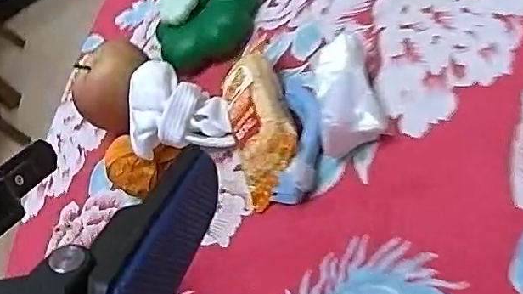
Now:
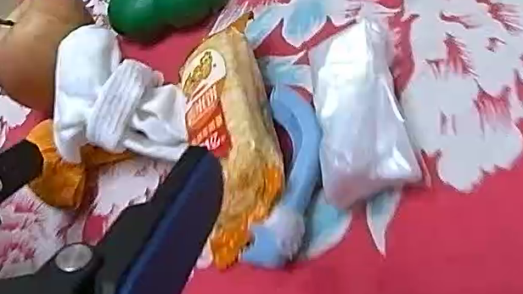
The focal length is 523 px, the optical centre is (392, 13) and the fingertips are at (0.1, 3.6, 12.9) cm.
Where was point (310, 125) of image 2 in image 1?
[312, 107]
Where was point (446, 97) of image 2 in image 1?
[404, 79]
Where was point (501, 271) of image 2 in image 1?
[444, 186]
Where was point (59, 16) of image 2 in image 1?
[125, 58]
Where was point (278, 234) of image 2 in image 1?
[295, 176]
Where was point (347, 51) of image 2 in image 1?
[332, 54]
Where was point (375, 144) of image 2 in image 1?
[353, 110]
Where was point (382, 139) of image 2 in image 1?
[358, 107]
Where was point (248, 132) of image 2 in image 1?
[271, 114]
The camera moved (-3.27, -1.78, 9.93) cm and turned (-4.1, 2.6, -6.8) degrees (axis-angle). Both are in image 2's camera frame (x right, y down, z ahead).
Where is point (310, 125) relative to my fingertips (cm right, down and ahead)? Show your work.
In image 1: (312, 107)
Lens distortion: small
Corrected for the turn = (312, 107) rotated by (4.1, -2.6, 6.8) degrees = (280, 58)
Disparity in y = 58 - 125 = -67 px
Pixels from centre = 58 - 13 = 45 px
Depth = (focal length · move down - pixels from centre · move ahead) / disparity = (523 · (-1.78) - 45 · 9.93) / (-67) = (-930.94 - 446.85) / (-67) = -1377.79 / (-67) = 20.6 cm
Right of the camera = (x - centre x) · depth / focal length = (310 - 392) · 20.6 / 523 = -3.2 cm
Down from the camera = (y - centre y) · depth / focal length = (125 - 13) · 20.6 / 523 = 4.4 cm
From the fingertips = (right, down, depth) - fingertips = (-3.2, 4.4, 20.6) - (0.1, 3.6, 12.9) = (-3.3, 0.8, 7.7) cm
Would the fingertips close on that exact spot? no
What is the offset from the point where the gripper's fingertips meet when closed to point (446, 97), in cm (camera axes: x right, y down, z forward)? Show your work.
In image 1: (404, 79)
Lens distortion: small
Corrected for the turn = (404, 79) rotated by (4.1, -2.6, 6.8) degrees = (375, 41)
Disparity in x = 375 - 446 = -71 px
Pixels from centre = 375 - 392 = -17 px
Depth = (focal length · move right - pixels from centre · move ahead) / disparity = (523 · (-3.27) - (-17) · 9.93) / (-71) = (-1710.21 - (-168.81)) / (-71) = -1541.4 / (-71) = 21.7 cm
Right of the camera = (x - centre x) · depth / focal length = (446 - 392) · 21.7 / 523 = 2.2 cm
Down from the camera = (y - centre y) · depth / focal length = (97 - 13) · 21.7 / 523 = 3.5 cm
From the fingertips = (right, down, depth) - fingertips = (2.2, 3.5, 21.7) - (0.1, 3.6, 12.9) = (2.1, -0.1, 8.8) cm
Would the fingertips close on that exact spot? no
